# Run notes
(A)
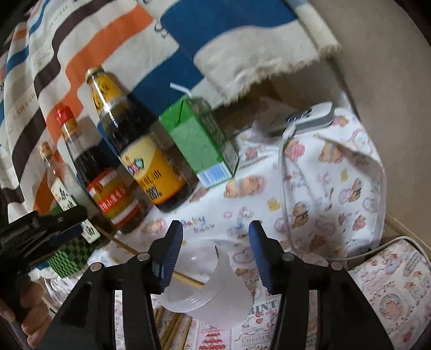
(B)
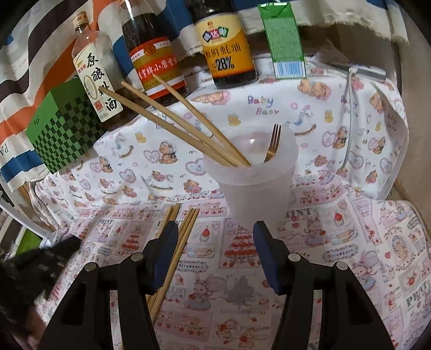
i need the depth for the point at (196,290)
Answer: 155 millimeters.
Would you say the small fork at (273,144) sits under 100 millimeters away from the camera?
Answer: No.
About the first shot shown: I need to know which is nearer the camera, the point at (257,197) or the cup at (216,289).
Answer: The cup at (216,289).
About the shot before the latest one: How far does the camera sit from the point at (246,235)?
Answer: 207 millimeters.
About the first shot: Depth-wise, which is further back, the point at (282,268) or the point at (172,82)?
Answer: The point at (172,82).
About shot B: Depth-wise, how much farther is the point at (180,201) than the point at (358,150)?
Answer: 95 millimeters.
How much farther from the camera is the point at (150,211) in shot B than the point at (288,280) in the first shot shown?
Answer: 225 millimeters.
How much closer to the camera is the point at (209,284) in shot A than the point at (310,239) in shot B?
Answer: 32 millimeters.
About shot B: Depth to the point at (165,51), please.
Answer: 180 millimeters.
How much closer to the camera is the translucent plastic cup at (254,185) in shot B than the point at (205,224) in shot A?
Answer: 63 millimeters.
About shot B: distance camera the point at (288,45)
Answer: 144 millimeters.
